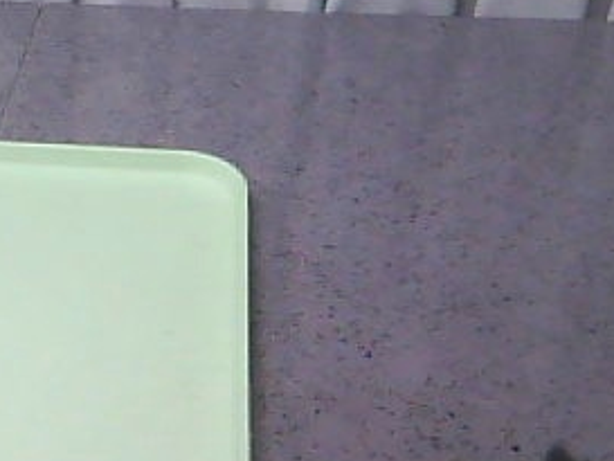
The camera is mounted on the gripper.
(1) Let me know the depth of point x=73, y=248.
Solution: about 50.2 centimeters
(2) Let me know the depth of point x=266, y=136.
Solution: about 61.2 centimeters
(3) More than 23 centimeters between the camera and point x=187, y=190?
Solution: yes
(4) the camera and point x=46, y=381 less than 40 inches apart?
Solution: yes
